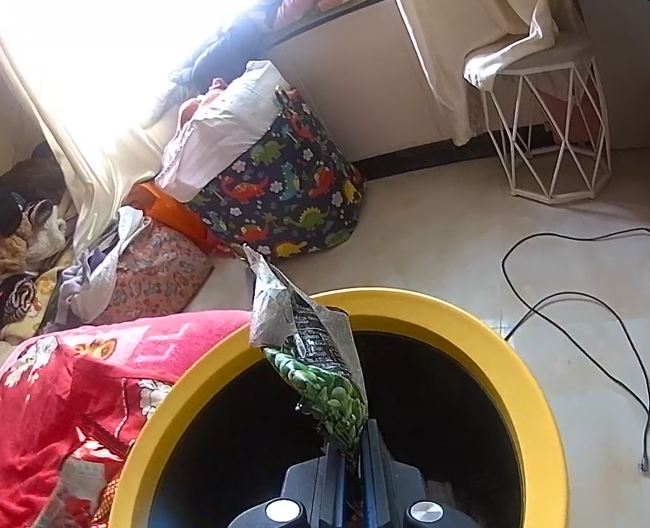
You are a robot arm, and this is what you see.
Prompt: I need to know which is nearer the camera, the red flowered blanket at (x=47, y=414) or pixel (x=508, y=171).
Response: the red flowered blanket at (x=47, y=414)

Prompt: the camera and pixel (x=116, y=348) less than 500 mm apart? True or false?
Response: true

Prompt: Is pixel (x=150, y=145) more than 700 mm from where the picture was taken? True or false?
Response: true

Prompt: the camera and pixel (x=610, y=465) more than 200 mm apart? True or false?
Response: true

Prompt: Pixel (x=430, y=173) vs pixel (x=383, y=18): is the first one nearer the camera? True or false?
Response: false

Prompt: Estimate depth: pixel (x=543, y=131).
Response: roughly 1151 mm

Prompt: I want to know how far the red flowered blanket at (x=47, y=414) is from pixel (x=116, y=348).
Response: roughly 127 mm

